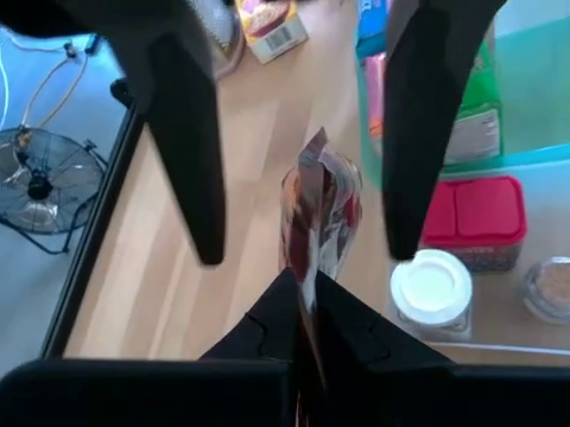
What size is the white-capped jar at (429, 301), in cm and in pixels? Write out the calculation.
Actual size ~ 4.9 cm
Opposite edges: (426, 330), (435, 249)
Size in pixels = sqrt((435 - 426)**2 + (330 - 249)**2) = 81 px
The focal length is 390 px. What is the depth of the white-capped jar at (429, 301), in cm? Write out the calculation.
Distance from the camera = focal length * actual size / size in pixels = 390 * 4.9 / 81 = 23.6 cm
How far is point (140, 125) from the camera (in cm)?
60.5
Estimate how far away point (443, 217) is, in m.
0.262
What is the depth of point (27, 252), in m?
2.101
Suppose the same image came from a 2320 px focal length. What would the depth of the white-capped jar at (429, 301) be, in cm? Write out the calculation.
Distance from the camera = focal length * actual size / size in pixels = 2320 * 4.9 / 81 = 140.3 cm
